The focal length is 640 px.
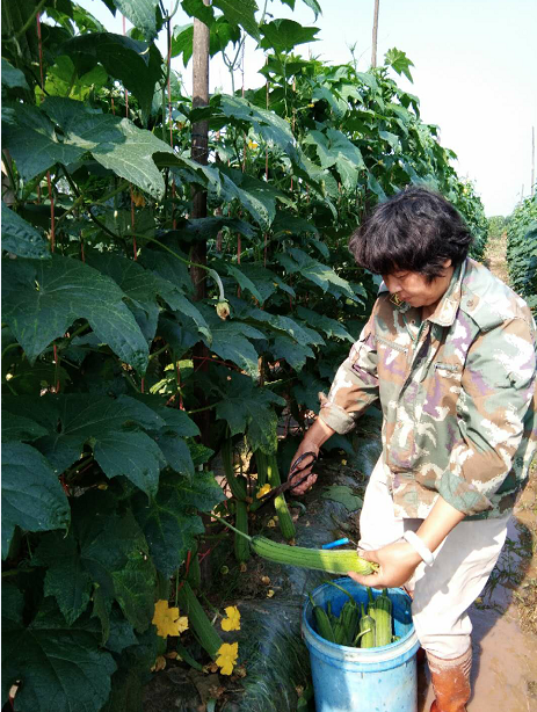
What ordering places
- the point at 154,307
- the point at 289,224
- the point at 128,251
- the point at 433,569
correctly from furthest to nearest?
the point at 289,224, the point at 433,569, the point at 128,251, the point at 154,307

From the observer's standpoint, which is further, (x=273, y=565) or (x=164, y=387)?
(x=273, y=565)

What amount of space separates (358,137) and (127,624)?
11.8ft

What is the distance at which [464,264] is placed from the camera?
2023mm

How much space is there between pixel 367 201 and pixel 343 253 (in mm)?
747

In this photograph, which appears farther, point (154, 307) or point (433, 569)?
point (433, 569)

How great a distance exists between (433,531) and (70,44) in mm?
1594

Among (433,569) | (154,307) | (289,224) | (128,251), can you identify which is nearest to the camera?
(154,307)

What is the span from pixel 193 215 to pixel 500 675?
7.66ft

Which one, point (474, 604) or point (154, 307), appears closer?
point (154, 307)

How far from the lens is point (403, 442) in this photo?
2.26 m

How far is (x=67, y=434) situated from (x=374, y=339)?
1407 mm

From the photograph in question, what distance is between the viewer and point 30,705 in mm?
1264

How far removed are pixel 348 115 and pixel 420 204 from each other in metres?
1.92

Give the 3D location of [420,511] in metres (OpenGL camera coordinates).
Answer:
(0.55, -0.56, -2.28)

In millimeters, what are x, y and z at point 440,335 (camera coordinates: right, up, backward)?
(558, 66, -2064)

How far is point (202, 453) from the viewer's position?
5.96ft

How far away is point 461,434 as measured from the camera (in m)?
2.09

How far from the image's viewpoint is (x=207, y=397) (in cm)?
225

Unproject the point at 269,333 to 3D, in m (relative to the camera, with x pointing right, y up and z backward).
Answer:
(0.00, 0.09, -2.62)

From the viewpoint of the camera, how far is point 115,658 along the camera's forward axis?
1540 mm

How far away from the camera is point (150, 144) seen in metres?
1.25

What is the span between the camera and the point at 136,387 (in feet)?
5.45
